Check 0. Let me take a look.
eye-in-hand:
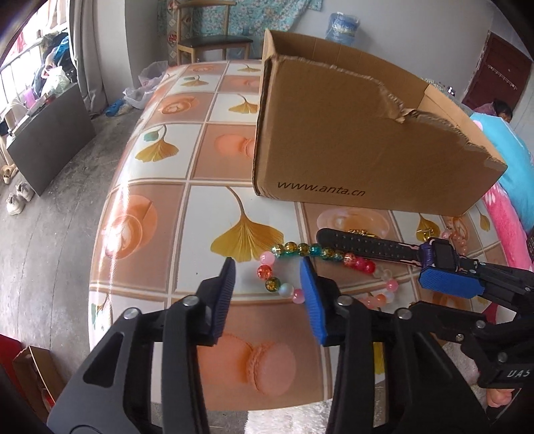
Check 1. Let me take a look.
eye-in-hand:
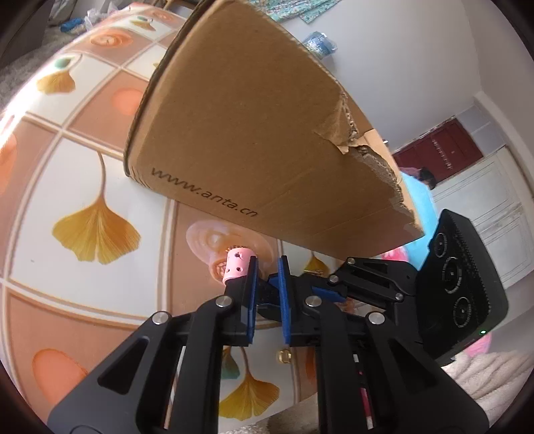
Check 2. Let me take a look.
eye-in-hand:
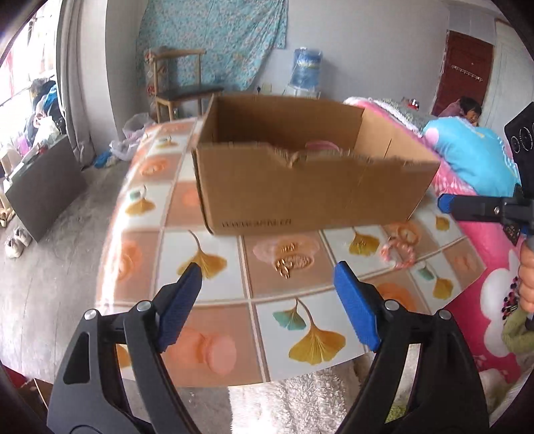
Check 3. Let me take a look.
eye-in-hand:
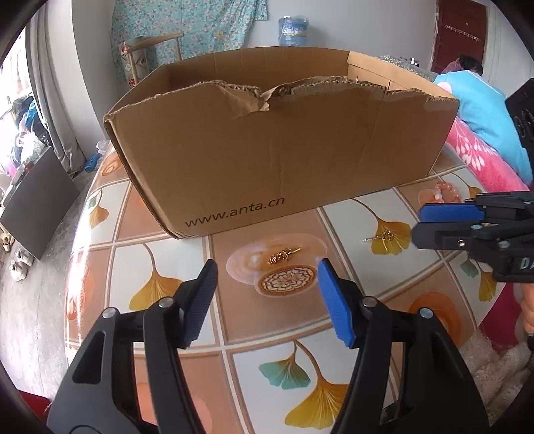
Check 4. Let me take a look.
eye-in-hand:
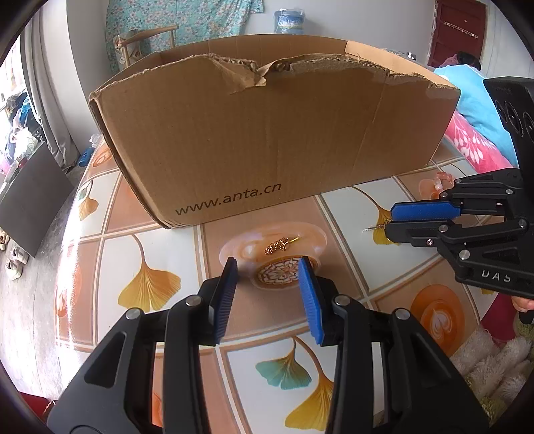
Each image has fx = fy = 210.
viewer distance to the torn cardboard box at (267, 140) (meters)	0.108
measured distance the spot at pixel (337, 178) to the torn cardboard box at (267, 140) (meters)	0.075
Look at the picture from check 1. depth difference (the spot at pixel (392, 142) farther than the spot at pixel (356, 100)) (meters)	0.551
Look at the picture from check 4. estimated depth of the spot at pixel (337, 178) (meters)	0.157
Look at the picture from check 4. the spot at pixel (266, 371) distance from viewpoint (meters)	0.088
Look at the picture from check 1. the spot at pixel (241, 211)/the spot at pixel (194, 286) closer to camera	spot at pixel (194, 286)
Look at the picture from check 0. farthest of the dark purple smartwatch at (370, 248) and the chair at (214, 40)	chair
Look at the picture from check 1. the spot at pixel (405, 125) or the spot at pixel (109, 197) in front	spot at pixel (109, 197)
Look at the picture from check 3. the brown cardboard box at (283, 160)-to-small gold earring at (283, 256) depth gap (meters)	0.024
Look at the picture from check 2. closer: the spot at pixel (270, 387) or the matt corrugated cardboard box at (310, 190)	spot at pixel (270, 387)
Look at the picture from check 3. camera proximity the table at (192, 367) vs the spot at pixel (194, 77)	table at (192, 367)
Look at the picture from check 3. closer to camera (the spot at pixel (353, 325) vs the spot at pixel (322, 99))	spot at pixel (353, 325)
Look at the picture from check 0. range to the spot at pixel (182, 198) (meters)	0.163
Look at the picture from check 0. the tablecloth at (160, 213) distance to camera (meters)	0.152
